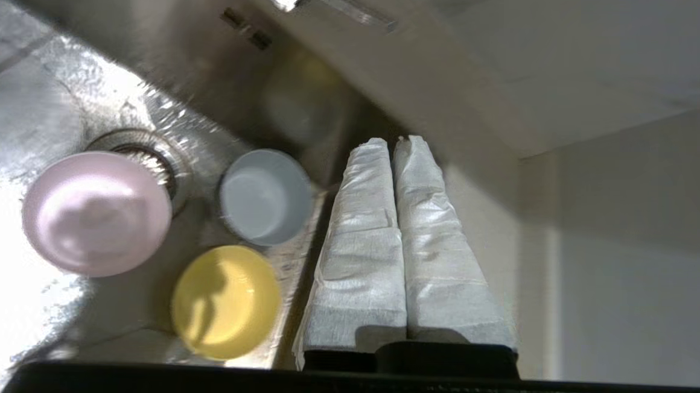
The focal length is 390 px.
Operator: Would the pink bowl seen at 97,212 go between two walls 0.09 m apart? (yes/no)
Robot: No
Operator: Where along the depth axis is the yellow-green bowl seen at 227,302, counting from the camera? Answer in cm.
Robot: Looks like 46.7 cm.
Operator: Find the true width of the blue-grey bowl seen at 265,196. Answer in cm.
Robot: I'd estimate 12.6 cm.
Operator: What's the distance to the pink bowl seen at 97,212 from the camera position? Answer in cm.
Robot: 40.8 cm, roughly.
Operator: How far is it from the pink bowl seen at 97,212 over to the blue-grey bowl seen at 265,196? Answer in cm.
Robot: Estimated: 19.9 cm.
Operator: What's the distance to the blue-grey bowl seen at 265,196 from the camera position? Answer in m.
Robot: 0.540 m or so.
